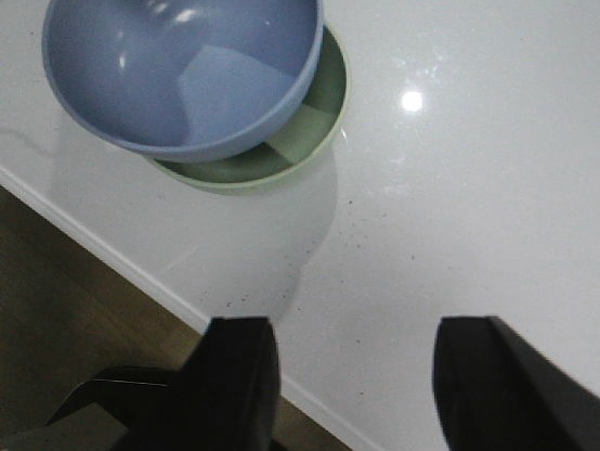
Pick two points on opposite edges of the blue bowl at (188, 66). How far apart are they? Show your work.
Actual size: about 12.9 cm
Opposite edges: (44, 63), (315, 63)
Size in pixels = 315 - 44 = 271 px
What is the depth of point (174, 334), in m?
1.076
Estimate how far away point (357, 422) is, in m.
0.305
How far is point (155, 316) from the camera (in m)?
1.089
